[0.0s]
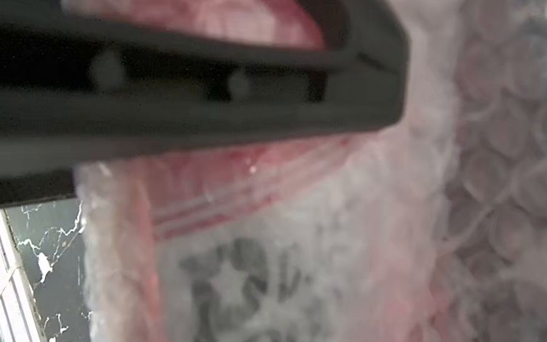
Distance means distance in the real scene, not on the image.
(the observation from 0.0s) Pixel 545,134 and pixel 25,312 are 280mm apart.
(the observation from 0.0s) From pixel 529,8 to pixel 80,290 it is 207mm.
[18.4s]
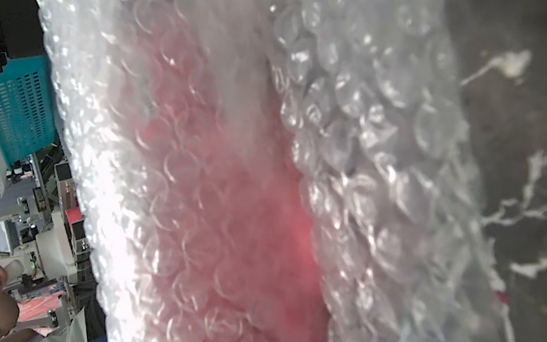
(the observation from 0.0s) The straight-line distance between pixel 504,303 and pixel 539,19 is 52mm.
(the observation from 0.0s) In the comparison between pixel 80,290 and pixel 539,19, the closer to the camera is pixel 539,19.
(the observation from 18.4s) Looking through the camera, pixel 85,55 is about 116mm away.
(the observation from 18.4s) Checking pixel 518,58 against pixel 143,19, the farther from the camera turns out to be pixel 143,19.
